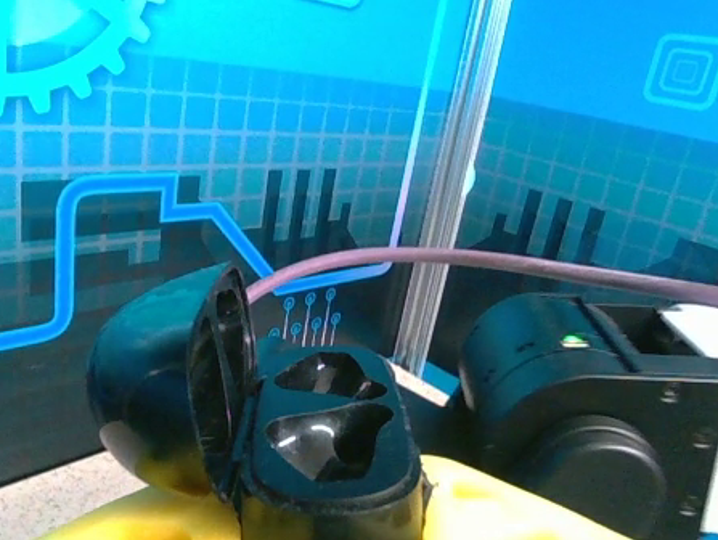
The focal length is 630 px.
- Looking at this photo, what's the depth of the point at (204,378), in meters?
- 0.081 meters
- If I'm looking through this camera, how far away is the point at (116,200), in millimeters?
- 563 millimeters
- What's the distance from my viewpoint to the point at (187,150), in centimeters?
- 60.2 centimeters
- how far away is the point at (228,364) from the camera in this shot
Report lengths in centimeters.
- 8.9 centimeters
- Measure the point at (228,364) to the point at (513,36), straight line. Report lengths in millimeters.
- 842 millimeters
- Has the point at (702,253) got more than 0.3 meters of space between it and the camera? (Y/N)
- Y
